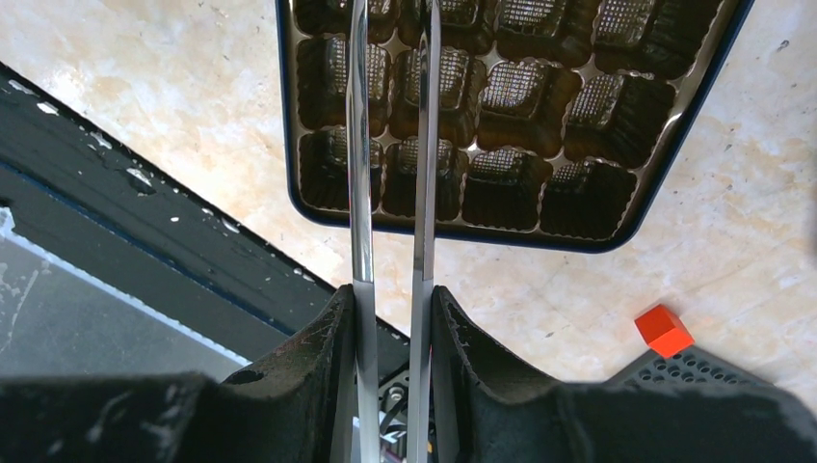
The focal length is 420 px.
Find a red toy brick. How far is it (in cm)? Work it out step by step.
Position in the image: (662, 330)
Edges: (646, 343), (680, 320)
Apparent size = sqrt((680 - 646)^2 + (343 - 320)^2) = 41 px
True size ≈ 3.1 cm
Depth = focal length * true size / apparent size = 420 * 3.1 / 41 = 31.8 cm
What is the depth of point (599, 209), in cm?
22.5
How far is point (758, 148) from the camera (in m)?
0.248
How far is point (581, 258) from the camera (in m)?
0.300
